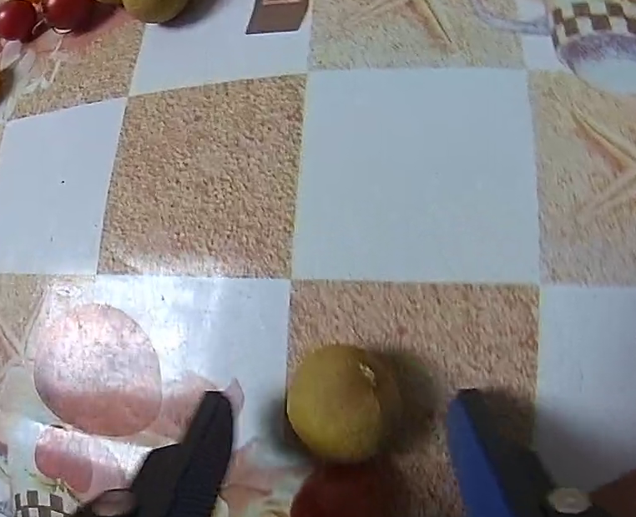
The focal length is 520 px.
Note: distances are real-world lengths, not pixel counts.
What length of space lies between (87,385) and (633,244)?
166 millimetres

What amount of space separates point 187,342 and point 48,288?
0.059 meters

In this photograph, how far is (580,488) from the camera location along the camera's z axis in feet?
0.361

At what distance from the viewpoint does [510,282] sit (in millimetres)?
125

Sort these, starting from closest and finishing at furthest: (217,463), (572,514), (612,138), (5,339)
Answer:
(572,514) < (217,463) < (612,138) < (5,339)

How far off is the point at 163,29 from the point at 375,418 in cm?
15.0

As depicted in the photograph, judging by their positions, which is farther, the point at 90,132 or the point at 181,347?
the point at 90,132

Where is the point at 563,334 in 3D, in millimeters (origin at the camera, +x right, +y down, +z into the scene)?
(62, 19, 119)

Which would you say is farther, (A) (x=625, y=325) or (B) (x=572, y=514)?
(A) (x=625, y=325)

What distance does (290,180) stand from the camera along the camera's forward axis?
144mm

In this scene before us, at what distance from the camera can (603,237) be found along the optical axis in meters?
0.121

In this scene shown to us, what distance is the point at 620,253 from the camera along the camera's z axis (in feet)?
0.390

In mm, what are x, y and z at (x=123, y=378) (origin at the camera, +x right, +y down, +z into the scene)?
(-59, 36, 145)

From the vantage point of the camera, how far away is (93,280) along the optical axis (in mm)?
154

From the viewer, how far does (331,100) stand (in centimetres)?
14.6

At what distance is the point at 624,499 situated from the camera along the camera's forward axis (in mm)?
106

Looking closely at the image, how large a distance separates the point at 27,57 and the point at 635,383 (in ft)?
0.833

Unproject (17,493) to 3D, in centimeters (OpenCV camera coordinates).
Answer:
(-10.9, 8.3, 14.8)

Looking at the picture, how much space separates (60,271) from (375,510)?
0.408ft

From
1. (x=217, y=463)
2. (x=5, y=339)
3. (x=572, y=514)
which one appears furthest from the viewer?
(x=5, y=339)

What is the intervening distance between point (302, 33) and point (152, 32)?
0.195ft

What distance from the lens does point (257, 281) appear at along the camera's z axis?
141 mm

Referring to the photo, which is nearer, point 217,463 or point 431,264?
point 217,463
